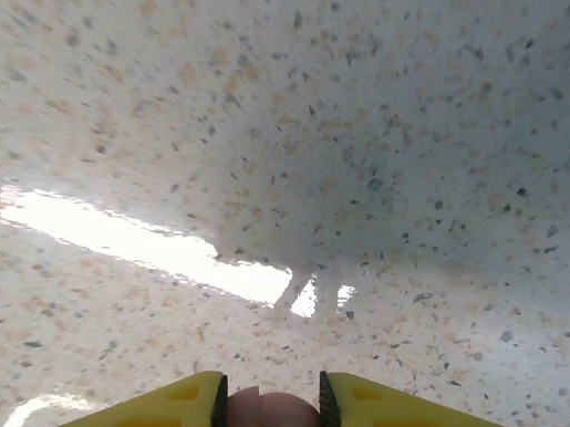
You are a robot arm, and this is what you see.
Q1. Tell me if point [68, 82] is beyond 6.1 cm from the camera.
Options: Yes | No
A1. Yes

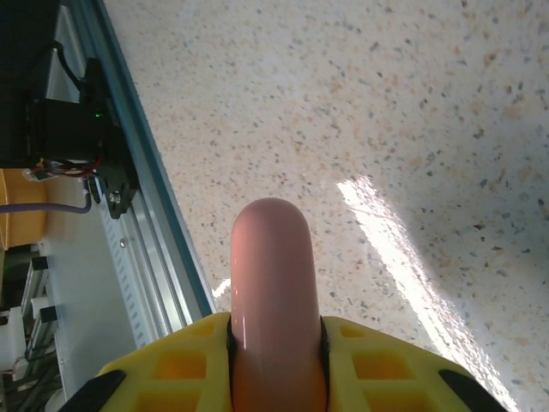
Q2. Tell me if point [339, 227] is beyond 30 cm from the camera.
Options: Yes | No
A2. No

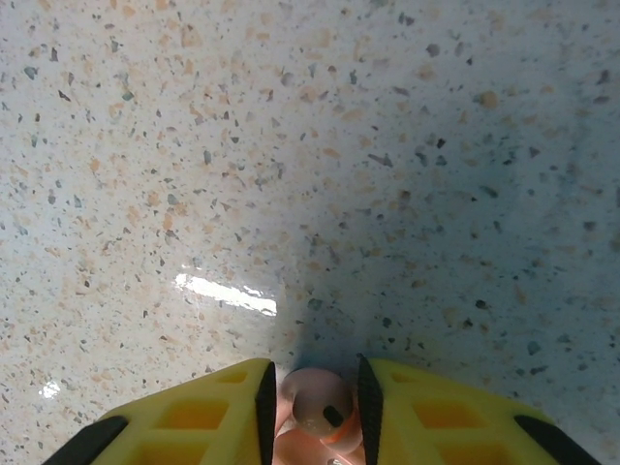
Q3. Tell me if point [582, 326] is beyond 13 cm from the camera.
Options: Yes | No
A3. No

